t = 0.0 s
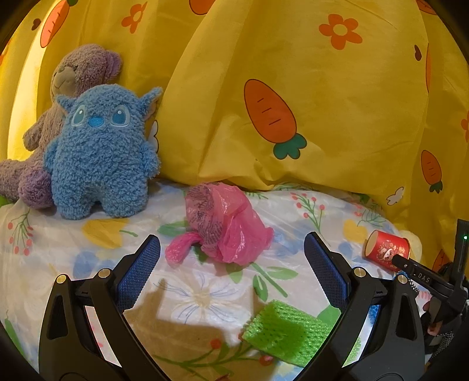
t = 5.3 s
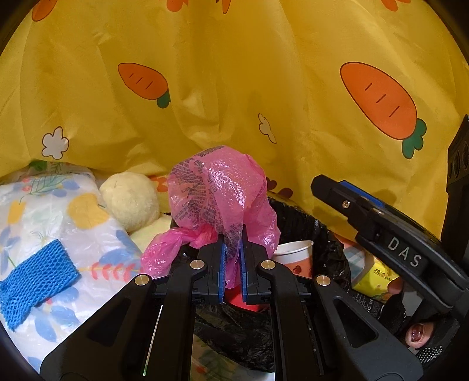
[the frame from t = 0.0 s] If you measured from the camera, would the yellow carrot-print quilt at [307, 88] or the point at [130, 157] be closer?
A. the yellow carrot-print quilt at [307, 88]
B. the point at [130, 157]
B. the point at [130, 157]
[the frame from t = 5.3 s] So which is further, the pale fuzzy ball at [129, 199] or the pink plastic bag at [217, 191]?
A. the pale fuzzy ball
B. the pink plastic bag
A. the pale fuzzy ball
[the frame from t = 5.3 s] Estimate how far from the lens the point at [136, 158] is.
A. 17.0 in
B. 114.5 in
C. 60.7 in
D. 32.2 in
A. 17.0 in
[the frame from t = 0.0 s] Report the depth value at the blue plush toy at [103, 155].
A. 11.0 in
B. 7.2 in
B. 7.2 in
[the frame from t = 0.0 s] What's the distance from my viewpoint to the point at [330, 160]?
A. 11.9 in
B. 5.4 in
A. 11.9 in
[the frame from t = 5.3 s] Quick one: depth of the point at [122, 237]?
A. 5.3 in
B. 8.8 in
B. 8.8 in
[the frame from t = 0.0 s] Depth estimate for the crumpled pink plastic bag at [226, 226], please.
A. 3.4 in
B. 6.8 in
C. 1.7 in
B. 6.8 in
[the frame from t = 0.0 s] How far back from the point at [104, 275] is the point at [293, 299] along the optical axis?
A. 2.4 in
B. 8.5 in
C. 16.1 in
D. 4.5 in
D. 4.5 in
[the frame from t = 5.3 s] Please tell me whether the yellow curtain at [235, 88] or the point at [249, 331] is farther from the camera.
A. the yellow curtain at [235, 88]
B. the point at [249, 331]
A. the yellow curtain at [235, 88]
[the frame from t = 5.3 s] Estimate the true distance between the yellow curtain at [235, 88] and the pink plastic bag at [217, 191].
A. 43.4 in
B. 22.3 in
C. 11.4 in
C. 11.4 in
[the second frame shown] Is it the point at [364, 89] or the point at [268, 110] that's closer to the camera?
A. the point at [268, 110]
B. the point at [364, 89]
B. the point at [364, 89]
